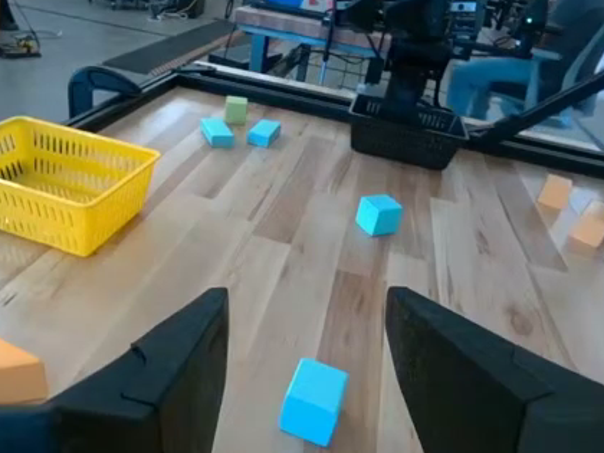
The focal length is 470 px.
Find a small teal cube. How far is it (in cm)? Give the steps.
Location: (378, 216)
Edges: (357, 214), (400, 214)
Apparent size = 400 - 357 = 43 px
True size ~ 4.2 cm
Distance from the camera = focal length * true size / apparent size = 470 * 4.2 / 43 = 45.9 cm
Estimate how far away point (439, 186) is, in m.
0.593
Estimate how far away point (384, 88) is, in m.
0.728
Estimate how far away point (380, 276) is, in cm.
40.7
